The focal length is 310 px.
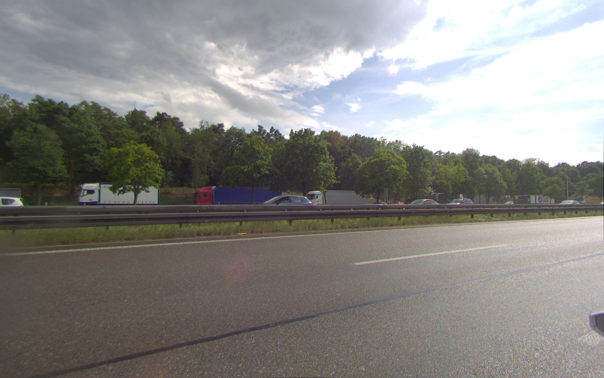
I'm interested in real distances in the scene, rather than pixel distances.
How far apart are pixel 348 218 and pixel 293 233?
329cm

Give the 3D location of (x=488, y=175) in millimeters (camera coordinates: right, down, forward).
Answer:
(40929, -3411, 68824)

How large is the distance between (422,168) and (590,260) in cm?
5381

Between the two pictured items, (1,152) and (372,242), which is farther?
(1,152)

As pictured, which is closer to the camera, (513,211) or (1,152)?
(513,211)

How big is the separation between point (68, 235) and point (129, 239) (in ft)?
4.55

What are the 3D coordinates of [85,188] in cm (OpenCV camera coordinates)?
(-2936, -39, 4148)

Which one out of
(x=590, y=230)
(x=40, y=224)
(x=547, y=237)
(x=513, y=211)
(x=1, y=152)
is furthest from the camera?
(x=1, y=152)

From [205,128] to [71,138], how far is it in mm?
28271

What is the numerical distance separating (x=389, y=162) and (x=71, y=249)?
158ft

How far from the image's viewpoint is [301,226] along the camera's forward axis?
11.6 metres

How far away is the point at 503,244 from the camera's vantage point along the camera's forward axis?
8774 millimetres

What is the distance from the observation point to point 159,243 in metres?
8.91

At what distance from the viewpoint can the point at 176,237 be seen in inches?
362

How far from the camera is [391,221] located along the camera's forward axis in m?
13.8

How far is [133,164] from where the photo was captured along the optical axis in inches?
1426

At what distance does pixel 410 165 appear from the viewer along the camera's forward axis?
58997 mm

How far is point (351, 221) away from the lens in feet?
41.6

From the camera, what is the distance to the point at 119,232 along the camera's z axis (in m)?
8.64

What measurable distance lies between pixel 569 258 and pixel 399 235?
423 cm

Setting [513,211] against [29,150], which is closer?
[513,211]

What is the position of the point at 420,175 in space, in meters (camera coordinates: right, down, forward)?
(21.43, -2.81, 57.05)

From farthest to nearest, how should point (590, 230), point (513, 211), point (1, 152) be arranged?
point (1, 152) > point (513, 211) > point (590, 230)
